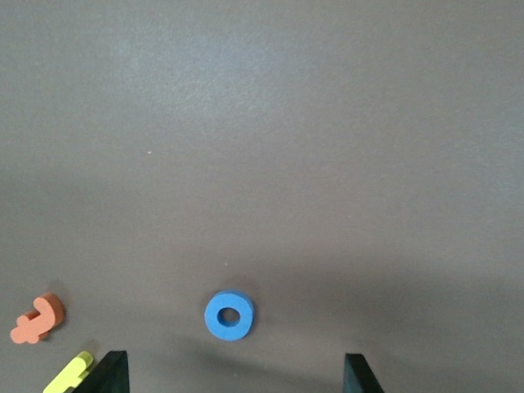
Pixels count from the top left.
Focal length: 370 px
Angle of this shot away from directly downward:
5 deg
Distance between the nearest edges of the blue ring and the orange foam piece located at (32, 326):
7.8cm
